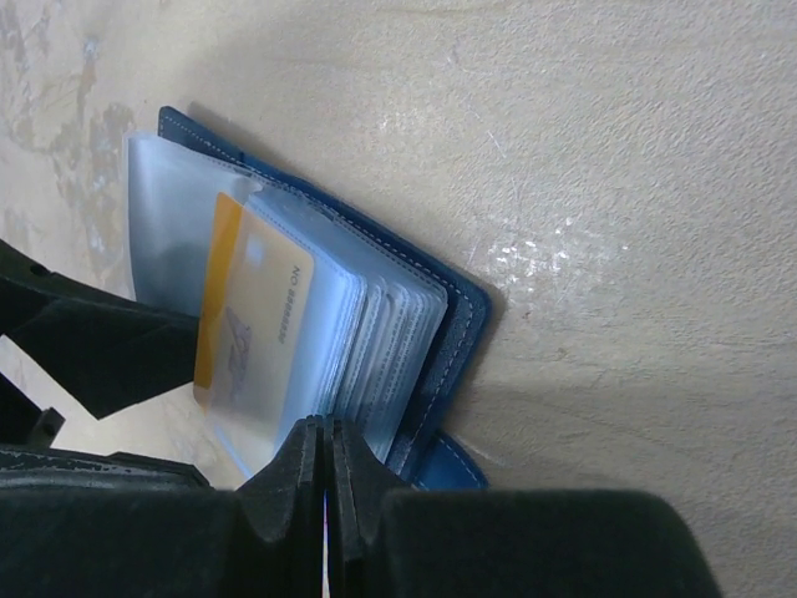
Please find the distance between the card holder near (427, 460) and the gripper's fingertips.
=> About 3.0 centimetres
